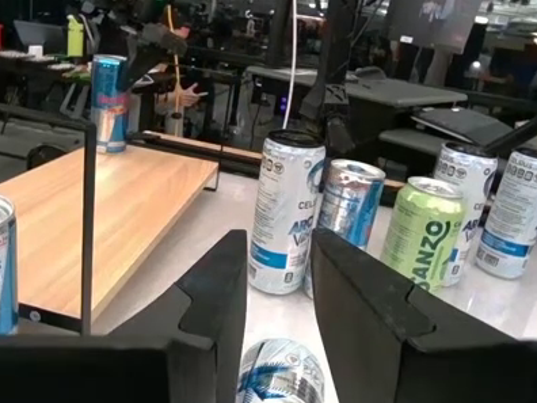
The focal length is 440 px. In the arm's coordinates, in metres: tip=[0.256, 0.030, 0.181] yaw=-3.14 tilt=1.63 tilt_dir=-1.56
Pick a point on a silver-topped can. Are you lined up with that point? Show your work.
Silver-topped can: pixel (281, 380)
Where the gripper would land if lowered straight down: below the picture
Gap right in the picture ~ 0.037 m
Gap up in the picture ~ 0.104 m
Picture right, in the arm's axes = (cos(yaw), sin(yaw)) = (cos(-3.14), sin(-3.14)) = (-1.000, -0.002)
Picture up, in the arm's axes = (-sin(yaw), cos(yaw)) = (0.002, -1.000)
Move = gap right * picture right + gap up * picture up = 0.037 * (-1.000, -0.002) + 0.104 * (0.002, -1.000) = (-0.037, -0.104) m
Goal = tip + move = (0.256, 0.030) + (-0.037, -0.104) = (0.219, -0.074) m
Distance to move = sqrt((-0.037)**2 + (-0.104)**2) = 0.110 m
Lined up (within 0.02 m)? 0.110 >= 0.02, so no
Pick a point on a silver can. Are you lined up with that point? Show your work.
Silver can: pixel (293, 151)
Where the gripper would land if lowered straight down: below the picture
Gap right in the picture ~ 0.044 m
Gap up in the picture ~ 0.268 m
Picture right, in the arm's axes = (cos(yaw), sin(yaw)) = (cos(-3.14), sin(-3.14)) = (-1.000, -0.002)
Picture up, in the arm's axes = (-sin(yaw), cos(yaw)) = (0.002, -1.000)
Move = gap right * picture right + gap up * picture up = 0.044 * (-1.000, -0.002) + 0.268 * (0.002, -1.000) = (-0.043, -0.268) m
Goal = tip + move = (0.256, 0.030) + (-0.043, -0.268) = (0.213, -0.238) m
Distance to move = sqrt((-0.043)**2 + (-0.268)**2) = 0.271 m
Lined up (within 0.02 m)? 0.271 >= 0.02, so no
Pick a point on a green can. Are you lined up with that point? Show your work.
Green can: pixel (429, 204)
Where the gripper would land if lowered straight down: below the picture
Gap right in the picture ~ 0.189 m
Gap up in the picture ~ 0.297 m
Picture right, in the arm's axes = (cos(yaw), sin(yaw)) = (cos(-3.14), sin(-3.14)) = (-1.000, -0.002)
Picture up, in the arm's axes = (-sin(yaw), cos(yaw)) = (0.002, -1.000)
Move = gap right * picture right + gap up * picture up = 0.189 * (-1.000, -0.002) + 0.297 * (0.002, -1.000) = (-0.188, -0.297) m
Goal = tip + move = (0.256, 0.030) + (-0.188, -0.297) = (0.068, -0.267) m
Distance to move = sqrt((-0.188)**2 + (-0.297)**2) = 0.352 m
Lined up (within 0.02 m)? 0.352 >= 0.02, so no
